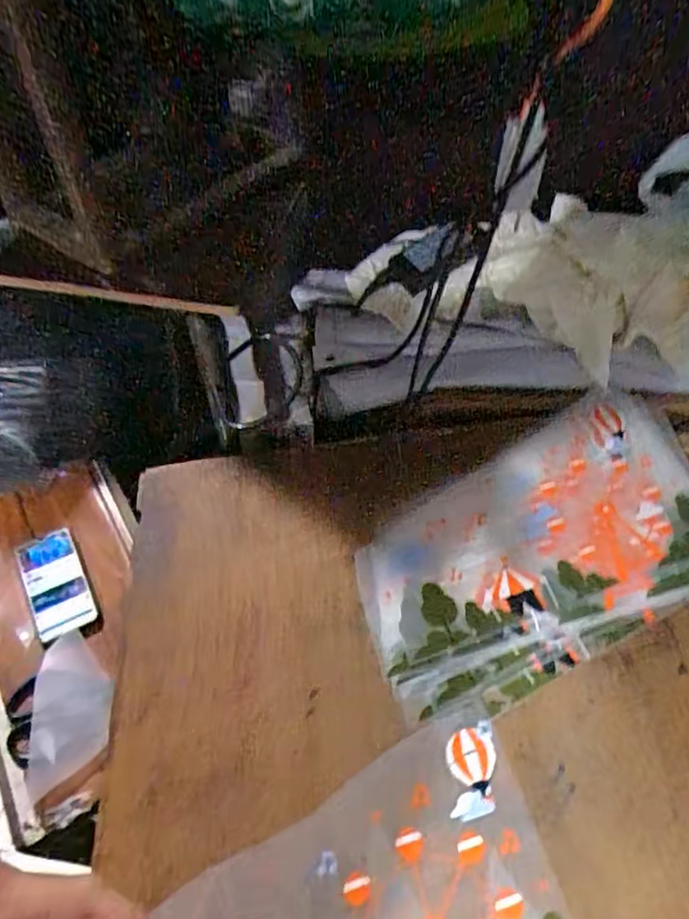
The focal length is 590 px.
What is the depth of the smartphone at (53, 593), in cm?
78.6
